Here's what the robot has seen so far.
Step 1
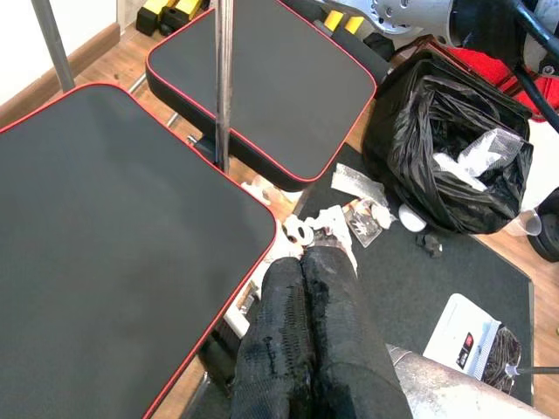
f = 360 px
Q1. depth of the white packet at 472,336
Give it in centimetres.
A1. 98.0 centimetres.

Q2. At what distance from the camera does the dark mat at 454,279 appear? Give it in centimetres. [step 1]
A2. 106.6 centimetres.

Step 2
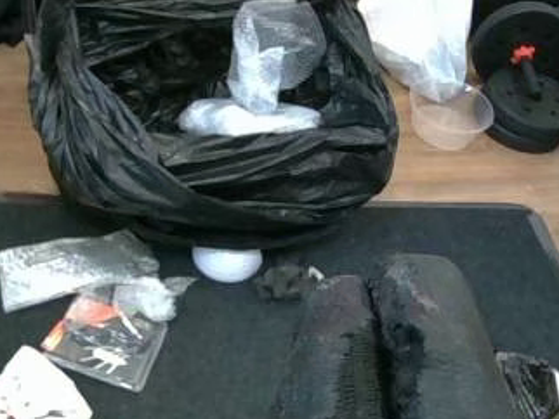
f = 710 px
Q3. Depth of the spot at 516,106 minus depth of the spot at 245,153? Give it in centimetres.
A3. 36.1 centimetres.

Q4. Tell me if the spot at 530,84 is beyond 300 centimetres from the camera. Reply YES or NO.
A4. NO.

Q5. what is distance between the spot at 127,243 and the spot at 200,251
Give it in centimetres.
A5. 9.8 centimetres.

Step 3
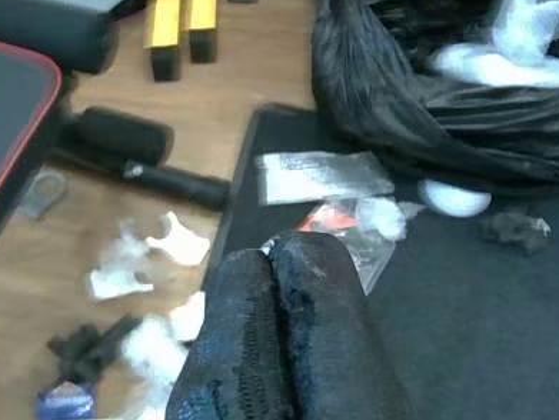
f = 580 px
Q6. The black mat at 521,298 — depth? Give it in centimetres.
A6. 81.4 centimetres.

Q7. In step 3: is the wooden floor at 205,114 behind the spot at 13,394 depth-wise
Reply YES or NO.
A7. YES.

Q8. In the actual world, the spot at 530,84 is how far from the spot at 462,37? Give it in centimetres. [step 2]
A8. 15.1 centimetres.

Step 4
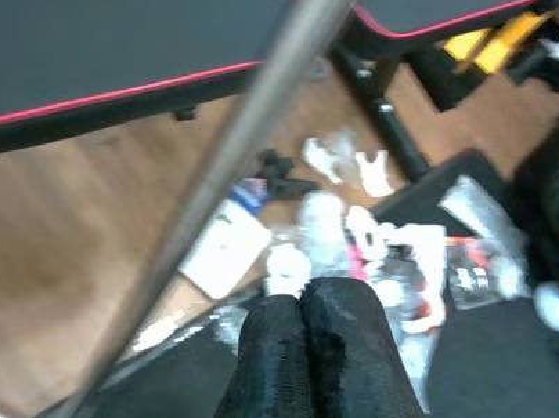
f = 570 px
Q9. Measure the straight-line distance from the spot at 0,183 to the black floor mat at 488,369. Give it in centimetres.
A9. 78.1 centimetres.

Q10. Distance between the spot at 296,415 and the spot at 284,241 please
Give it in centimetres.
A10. 77.0 centimetres.

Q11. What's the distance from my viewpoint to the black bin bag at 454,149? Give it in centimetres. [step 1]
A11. 110.2 centimetres.

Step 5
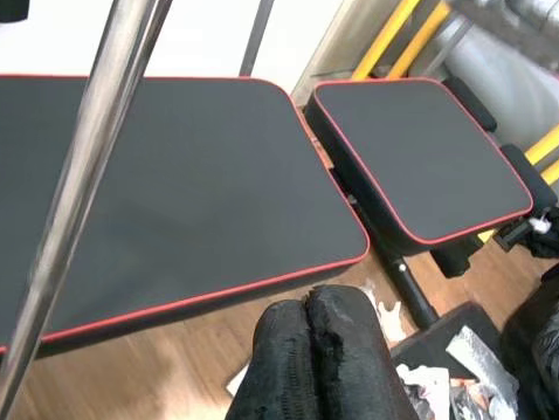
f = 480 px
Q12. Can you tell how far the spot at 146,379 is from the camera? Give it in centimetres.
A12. 73.6 centimetres.

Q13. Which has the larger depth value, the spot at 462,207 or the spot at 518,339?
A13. The spot at 518,339.

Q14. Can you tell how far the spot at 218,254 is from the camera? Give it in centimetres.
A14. 40.0 centimetres.

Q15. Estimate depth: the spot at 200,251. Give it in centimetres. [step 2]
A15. 94.4 centimetres.

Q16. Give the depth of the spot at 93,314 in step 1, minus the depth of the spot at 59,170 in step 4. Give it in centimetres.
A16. -47.6 centimetres.

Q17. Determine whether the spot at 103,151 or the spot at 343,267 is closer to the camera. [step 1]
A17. The spot at 343,267.

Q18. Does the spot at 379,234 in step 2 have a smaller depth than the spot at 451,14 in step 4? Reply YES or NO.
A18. NO.

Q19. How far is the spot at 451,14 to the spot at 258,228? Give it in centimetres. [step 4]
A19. 42.6 centimetres.

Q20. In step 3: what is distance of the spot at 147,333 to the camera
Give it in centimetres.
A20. 72.9 centimetres.

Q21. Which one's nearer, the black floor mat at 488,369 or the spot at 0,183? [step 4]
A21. The spot at 0,183.

